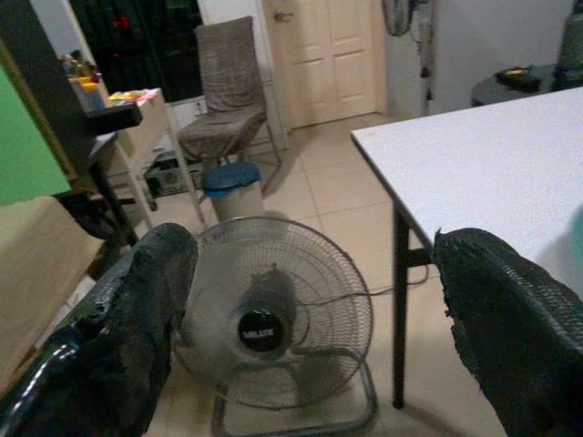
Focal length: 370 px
**Question:** From the spot at pixel 441,254, how far is the spot at pixel 186,248?
A: 6.5 cm
B: 11.2 cm
**Answer:** A

**Question:** Estimate the camera's range to the spot at pixel 398,365.
A: 53.7 cm
B: 77.9 cm
**Answer:** B

**Question:** Give the depth of the spot at pixel 326,296 relative to the camera.
A: 119.5 cm
B: 73.9 cm
C: 45.7 cm
**Answer:** B

